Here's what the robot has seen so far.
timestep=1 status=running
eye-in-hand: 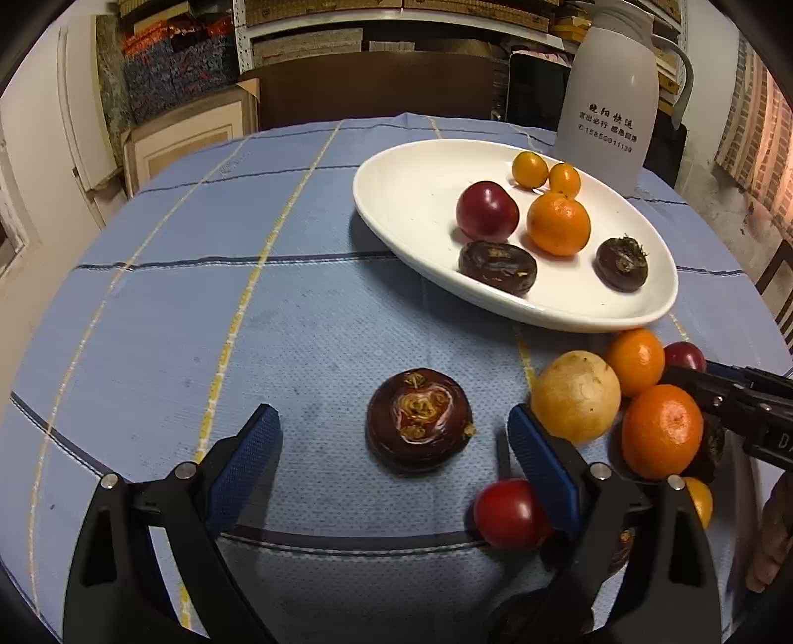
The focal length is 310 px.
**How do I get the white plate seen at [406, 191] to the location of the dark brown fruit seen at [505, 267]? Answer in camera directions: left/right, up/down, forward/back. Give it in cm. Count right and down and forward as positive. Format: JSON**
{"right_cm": 4.4, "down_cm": 8.2, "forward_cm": -9.2}

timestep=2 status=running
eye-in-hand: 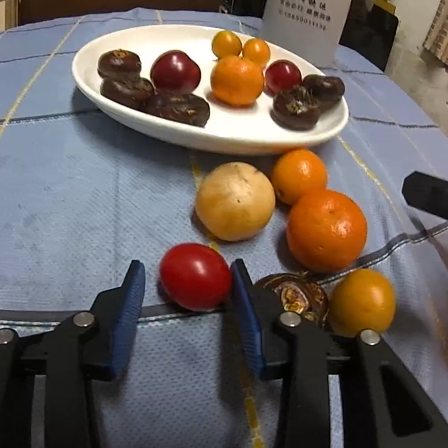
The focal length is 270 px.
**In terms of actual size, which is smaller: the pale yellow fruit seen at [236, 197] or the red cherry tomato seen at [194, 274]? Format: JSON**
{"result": "red cherry tomato"}

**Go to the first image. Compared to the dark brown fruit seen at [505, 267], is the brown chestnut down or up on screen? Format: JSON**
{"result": "down"}

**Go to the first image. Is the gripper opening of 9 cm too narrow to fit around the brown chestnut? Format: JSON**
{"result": false}

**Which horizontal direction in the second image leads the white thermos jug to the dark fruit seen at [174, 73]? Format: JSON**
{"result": "left"}

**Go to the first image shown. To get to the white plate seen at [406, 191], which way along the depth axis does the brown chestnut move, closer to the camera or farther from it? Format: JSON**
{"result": "farther"}

